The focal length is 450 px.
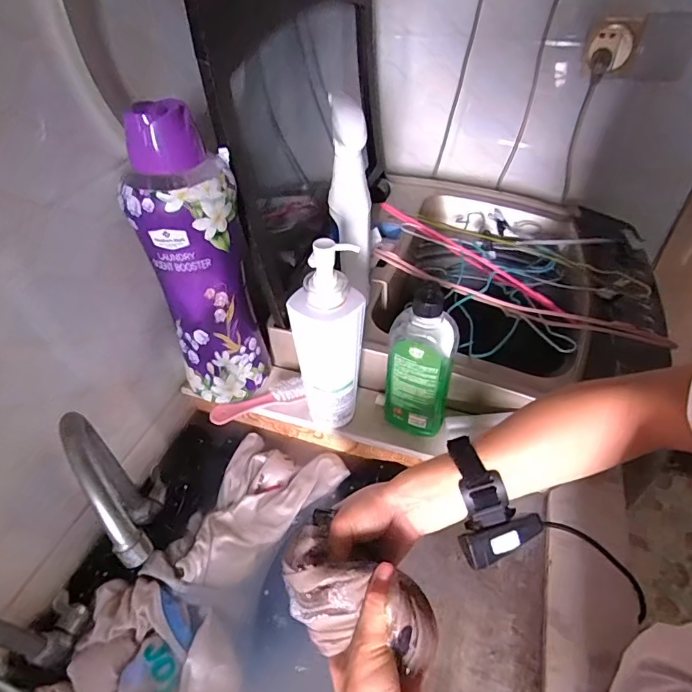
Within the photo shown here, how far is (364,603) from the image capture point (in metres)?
0.324

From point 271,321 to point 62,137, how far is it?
31.4cm

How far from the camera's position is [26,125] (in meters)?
0.367

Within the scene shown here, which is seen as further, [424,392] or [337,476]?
[337,476]

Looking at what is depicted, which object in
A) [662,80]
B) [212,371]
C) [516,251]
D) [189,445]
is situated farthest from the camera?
[662,80]

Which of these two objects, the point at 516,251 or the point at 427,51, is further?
the point at 427,51

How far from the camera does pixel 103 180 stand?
1.455ft

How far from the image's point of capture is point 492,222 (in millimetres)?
907

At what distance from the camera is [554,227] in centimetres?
89.3

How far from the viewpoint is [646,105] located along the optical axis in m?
0.919

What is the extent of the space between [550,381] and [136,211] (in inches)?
20.30

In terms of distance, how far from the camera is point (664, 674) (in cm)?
32.5

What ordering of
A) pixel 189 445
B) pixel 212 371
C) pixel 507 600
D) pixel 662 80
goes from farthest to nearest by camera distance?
1. pixel 662 80
2. pixel 189 445
3. pixel 212 371
4. pixel 507 600

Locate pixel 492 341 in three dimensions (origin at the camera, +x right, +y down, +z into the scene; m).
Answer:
(0.272, -0.008, 0.841)

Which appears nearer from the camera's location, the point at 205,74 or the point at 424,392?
the point at 205,74

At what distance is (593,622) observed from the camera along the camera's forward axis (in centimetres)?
41.8

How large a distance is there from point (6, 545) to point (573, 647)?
20.74 inches

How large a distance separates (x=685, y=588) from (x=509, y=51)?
144.6cm

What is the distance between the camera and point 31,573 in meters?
0.451

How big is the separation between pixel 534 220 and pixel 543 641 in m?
0.734

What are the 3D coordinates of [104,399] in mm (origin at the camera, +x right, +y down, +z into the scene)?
(-273, 61, 514)

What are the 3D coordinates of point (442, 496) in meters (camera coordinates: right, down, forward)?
(0.082, 0.127, 0.385)

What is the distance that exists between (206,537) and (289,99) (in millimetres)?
919
